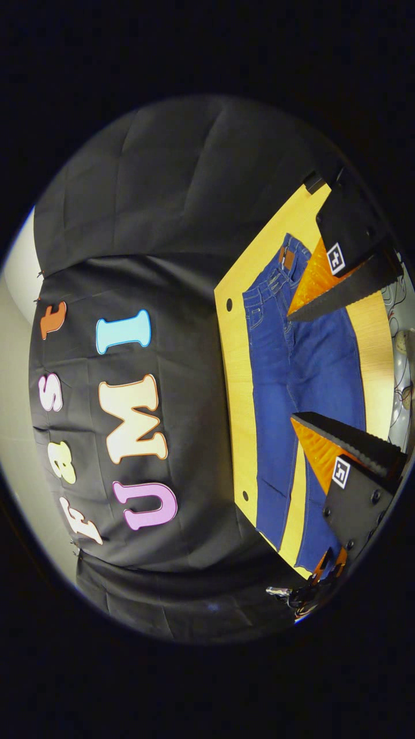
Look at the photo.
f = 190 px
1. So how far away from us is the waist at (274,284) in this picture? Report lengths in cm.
approx. 43.7 cm
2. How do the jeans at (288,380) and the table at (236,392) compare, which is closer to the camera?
the jeans
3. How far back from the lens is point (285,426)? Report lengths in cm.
approx. 43.1 cm
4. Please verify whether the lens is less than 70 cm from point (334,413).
yep
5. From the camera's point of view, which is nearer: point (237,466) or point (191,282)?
point (237,466)
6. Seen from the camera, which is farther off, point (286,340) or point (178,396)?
point (178,396)
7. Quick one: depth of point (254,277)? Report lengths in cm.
approx. 53.8 cm
